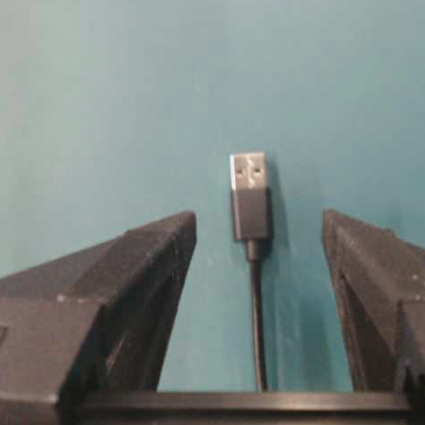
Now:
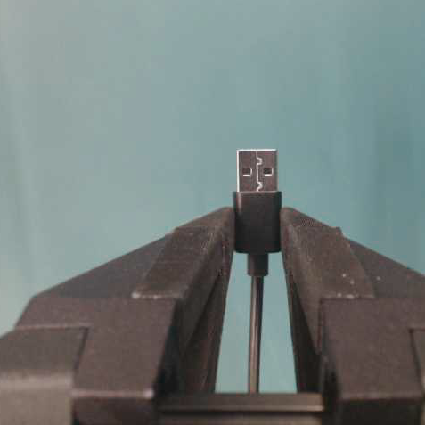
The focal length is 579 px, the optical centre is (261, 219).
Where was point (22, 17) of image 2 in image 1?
out of view
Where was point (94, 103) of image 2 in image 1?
out of view
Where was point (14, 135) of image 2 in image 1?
out of view
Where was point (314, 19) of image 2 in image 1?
out of view
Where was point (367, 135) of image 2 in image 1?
out of view
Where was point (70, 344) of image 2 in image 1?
on the gripper
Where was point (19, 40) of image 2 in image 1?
out of view
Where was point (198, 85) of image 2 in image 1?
out of view
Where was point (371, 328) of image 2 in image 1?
on the gripper
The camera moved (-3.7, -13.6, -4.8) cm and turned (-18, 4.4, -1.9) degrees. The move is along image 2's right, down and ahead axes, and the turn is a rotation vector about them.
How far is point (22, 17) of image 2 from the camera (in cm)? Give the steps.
Match in image 1: out of view, so can't triangulate
Depth by eye ≈ 23.1 cm
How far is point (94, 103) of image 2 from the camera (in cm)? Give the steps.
Match in image 1: out of view, so can't triangulate
Depth by eye ≈ 23.2 cm
